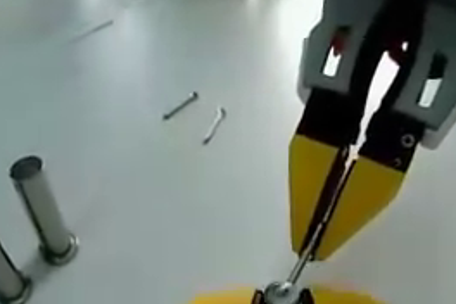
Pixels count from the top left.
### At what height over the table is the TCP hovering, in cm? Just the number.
7

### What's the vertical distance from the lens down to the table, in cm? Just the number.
18

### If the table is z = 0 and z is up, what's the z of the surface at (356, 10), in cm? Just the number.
14

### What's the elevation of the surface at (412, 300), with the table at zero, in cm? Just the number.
0

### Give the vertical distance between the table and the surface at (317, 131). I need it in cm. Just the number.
10

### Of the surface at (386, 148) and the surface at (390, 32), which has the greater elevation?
surface at (390, 32)

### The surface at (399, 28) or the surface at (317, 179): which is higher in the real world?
surface at (399, 28)

